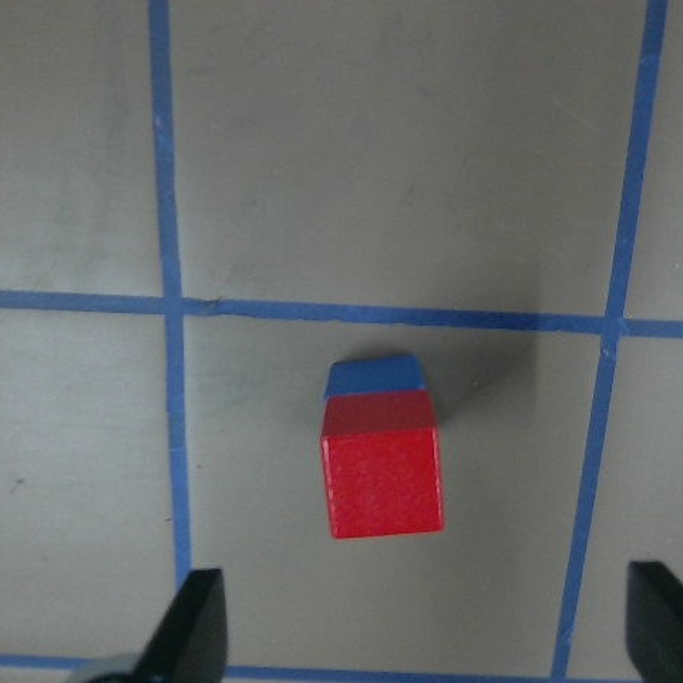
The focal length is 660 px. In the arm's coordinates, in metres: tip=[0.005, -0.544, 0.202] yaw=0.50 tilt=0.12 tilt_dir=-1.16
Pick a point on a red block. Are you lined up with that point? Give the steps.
Red block: pixel (384, 481)
Going straight down, the gripper lands at: (405, 420)
Offset right in the picture: about -0.008 m
Offset up in the picture: about -0.024 m
Picture right, in the arm's axes = (cos(yaw), sin(yaw)) = (cos(0.50), sin(0.50)) = (0.878, 0.479)
Picture up, in the arm's axes = (-sin(yaw), cos(yaw)) = (-0.479, 0.878)
Move = offset right * picture right + offset up * picture up = -0.008 * (0.878, 0.479) + (-0.024) * (-0.479, 0.878) = (0.004, -0.025) m
Goal = tip + move = (0.005, -0.544) + (0.004, -0.025) = (0.009, -0.569) m
Length of the move = sqrt(0.004^2 + (-0.025)^2) = 0.025 m
Lined up (within 0.02 m)? 0.025 >= 0.02, so no
